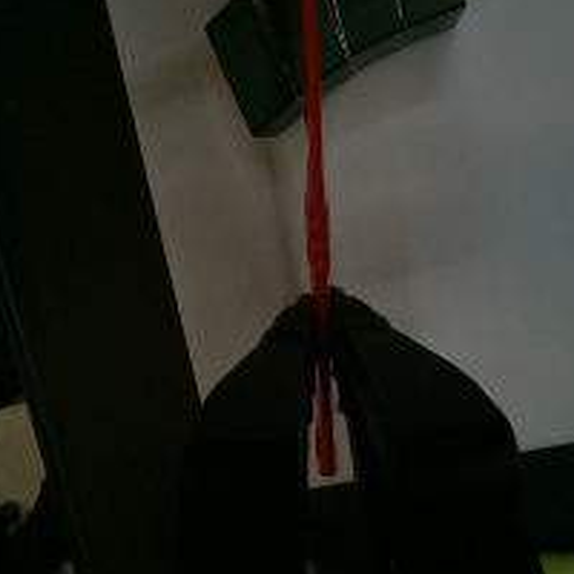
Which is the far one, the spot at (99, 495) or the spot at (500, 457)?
the spot at (99, 495)
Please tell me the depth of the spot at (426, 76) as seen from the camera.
18.2 centimetres
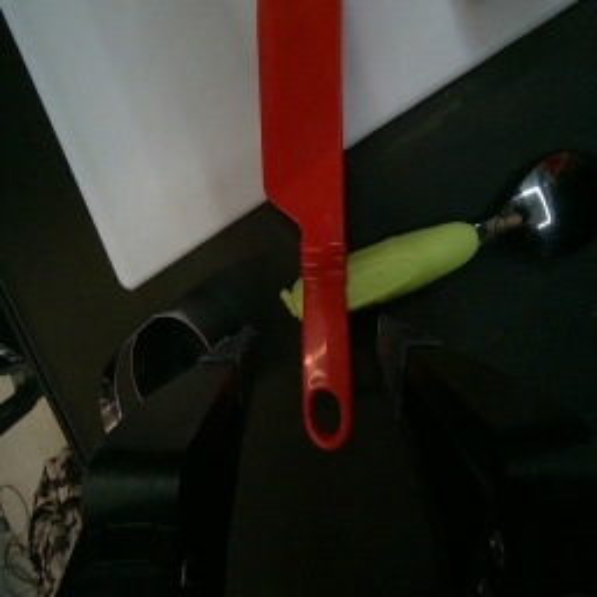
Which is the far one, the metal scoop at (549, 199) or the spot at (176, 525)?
the metal scoop at (549, 199)
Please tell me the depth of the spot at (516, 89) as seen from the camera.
13.5 centimetres
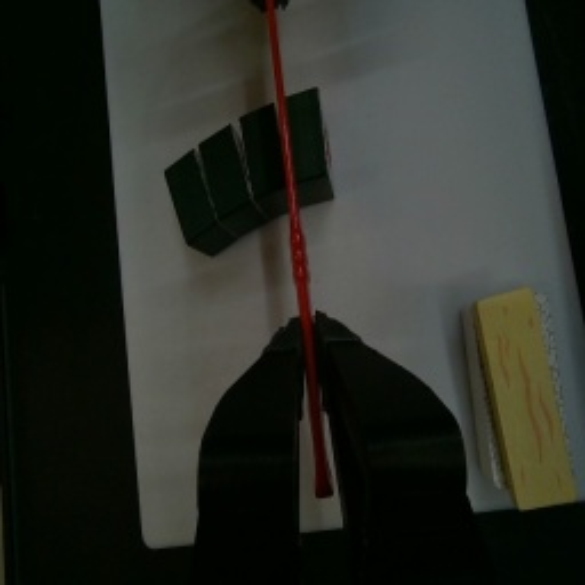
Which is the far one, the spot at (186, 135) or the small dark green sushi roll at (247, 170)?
the spot at (186, 135)
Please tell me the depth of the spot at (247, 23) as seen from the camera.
24.1 centimetres
